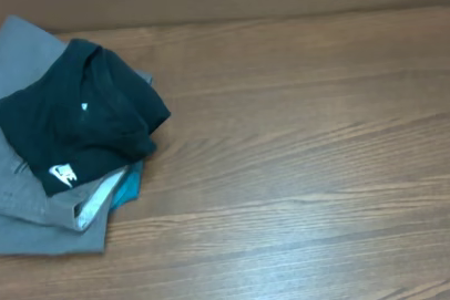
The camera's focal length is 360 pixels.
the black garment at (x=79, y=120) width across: 18.2 centimetres.
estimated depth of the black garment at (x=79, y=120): 45.9 centimetres.
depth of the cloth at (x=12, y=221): 46.0 centimetres.
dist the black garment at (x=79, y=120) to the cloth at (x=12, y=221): 15.7 centimetres.
